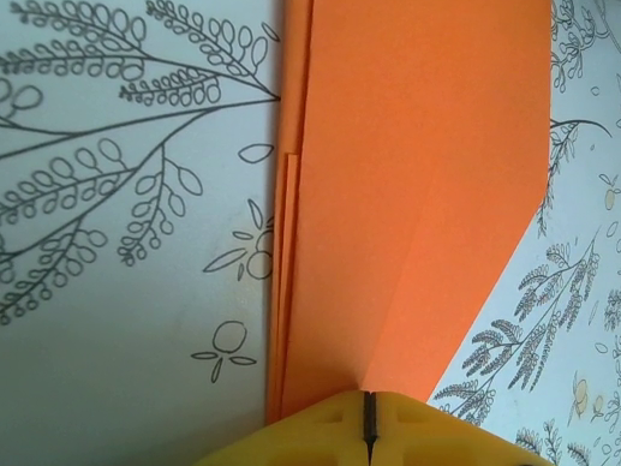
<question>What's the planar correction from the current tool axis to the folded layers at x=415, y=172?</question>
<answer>Right by 0.4 in and up by 1.6 in.</answer>
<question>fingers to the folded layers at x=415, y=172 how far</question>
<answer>2.0 in.</answer>
